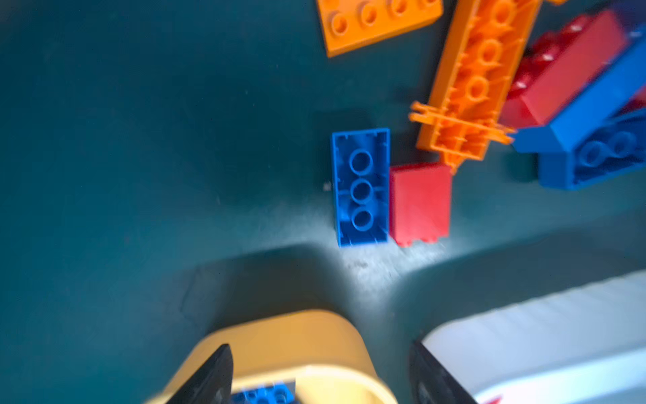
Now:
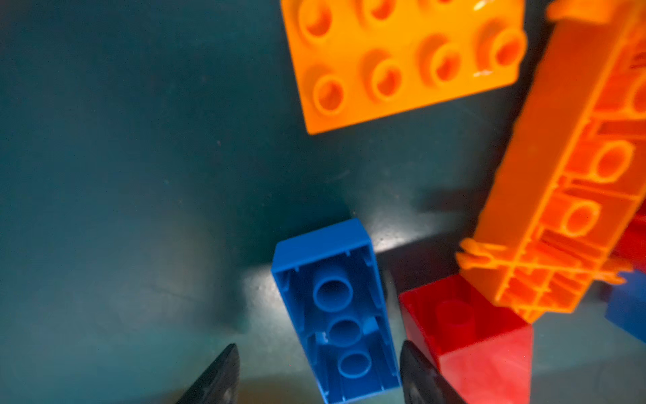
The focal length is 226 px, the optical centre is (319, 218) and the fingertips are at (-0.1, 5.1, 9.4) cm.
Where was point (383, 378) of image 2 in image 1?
[377, 232]
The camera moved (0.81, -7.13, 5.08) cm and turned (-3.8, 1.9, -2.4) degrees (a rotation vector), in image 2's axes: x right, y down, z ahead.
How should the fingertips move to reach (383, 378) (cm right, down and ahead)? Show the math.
Match in image 1: (377, 232)
Lens distortion: small
Corrected for the turn = (377, 232) rotated by (3.8, -1.9, 2.4) degrees = (369, 219)
Disparity in y = 219 - 378 = -159 px
Pixels from centre = 219 - 218 = 1 px
Depth = (focal length · move down - pixels from centre · move ahead) / disparity = (226 · (-7.13) - 1 · 5.08) / (-159) = (-1611.38 - 5.08) / (-159) = -1616.46 / (-159) = 10.2 cm
Right of the camera ≈ 2.9 cm
Down from the camera ≈ 6.7 cm
Offset = (right, down, depth) - fingertips = (2.9, 6.7, 10.2) - (-0.1, 5.1, 9.4) = (3.0, 1.6, 0.8) cm
Would the fingertips close on that exact spot? maybe
